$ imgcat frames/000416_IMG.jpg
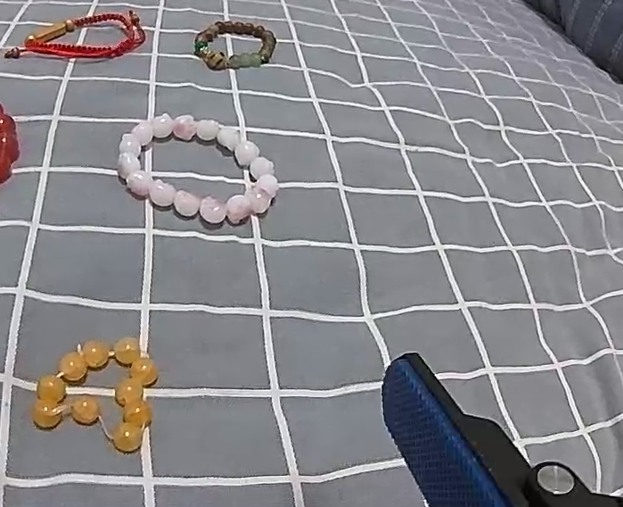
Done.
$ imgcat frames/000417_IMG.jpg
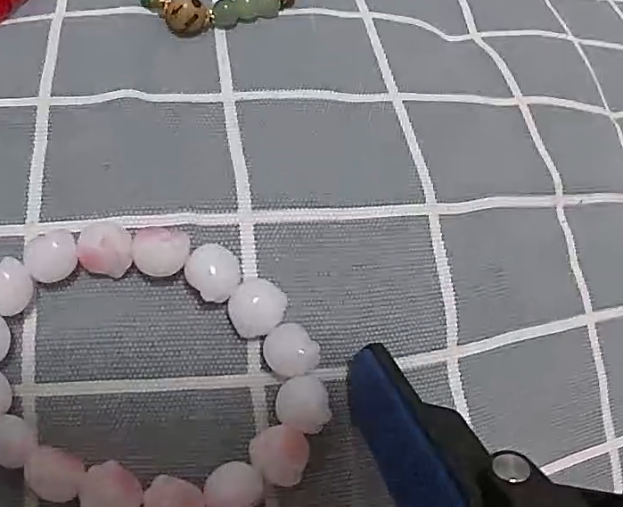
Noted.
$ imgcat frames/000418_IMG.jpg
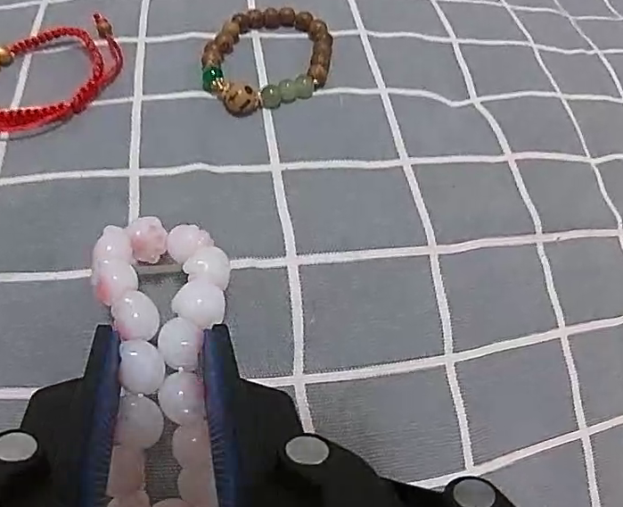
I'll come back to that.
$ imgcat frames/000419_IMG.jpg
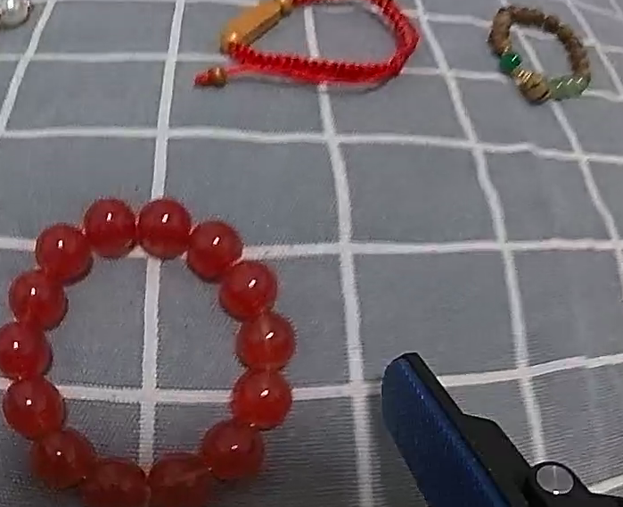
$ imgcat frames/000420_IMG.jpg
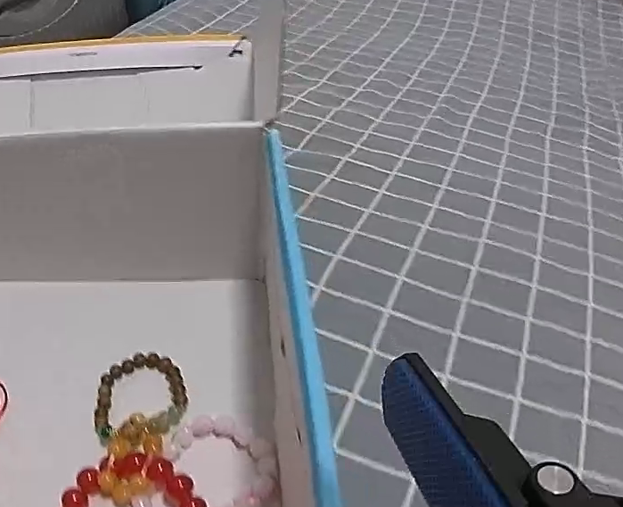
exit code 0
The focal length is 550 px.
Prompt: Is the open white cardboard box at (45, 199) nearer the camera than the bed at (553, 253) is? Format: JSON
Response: {"estimate": true}

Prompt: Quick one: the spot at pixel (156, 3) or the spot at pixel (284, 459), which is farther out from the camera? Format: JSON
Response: {"estimate": "spot at pixel (156, 3)"}

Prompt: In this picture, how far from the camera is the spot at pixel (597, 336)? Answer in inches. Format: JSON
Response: {"estimate_in": 14.4}

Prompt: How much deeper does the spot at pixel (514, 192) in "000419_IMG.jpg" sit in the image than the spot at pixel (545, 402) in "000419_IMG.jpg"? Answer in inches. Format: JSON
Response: {"estimate_in": 1.2}

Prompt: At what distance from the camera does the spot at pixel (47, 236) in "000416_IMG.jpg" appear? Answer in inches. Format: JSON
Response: {"estimate_in": 8.2}

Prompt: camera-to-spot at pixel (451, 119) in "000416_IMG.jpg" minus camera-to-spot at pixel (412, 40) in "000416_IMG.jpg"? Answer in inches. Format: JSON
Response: {"estimate_in": -2.9}

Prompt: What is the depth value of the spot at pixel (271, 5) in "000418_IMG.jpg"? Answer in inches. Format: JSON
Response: {"estimate_in": 9.3}

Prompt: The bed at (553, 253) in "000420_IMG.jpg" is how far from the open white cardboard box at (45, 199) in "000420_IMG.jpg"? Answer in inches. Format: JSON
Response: {"estimate_in": 15.5}

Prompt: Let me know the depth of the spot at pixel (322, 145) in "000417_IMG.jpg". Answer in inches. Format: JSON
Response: {"estimate_in": 5.6}

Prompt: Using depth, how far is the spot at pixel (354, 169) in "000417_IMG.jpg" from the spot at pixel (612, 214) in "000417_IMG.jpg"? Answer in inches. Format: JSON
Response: {"estimate_in": 3.7}

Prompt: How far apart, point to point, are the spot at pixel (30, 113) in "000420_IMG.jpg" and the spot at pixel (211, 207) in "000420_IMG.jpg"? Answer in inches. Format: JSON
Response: {"estimate_in": 11.2}

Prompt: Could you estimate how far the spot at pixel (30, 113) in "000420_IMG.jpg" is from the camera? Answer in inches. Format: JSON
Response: {"estimate_in": 19.0}

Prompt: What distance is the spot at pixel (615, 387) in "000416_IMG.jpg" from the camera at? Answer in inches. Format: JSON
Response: {"estimate_in": 9.9}

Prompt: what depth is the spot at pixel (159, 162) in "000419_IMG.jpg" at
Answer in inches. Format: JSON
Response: {"estimate_in": 5.7}

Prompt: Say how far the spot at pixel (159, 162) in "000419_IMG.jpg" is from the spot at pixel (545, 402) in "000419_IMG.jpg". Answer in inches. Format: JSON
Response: {"estimate_in": 4.9}

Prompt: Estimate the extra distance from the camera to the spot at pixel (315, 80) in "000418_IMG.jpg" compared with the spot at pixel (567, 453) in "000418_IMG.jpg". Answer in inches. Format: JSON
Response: {"estimate_in": 1.8}

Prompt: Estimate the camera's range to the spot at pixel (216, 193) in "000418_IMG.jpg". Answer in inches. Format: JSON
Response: {"estimate_in": 7.1}

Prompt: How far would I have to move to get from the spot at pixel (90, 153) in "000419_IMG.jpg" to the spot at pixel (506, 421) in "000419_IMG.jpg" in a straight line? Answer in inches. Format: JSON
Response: {"estimate_in": 5.3}

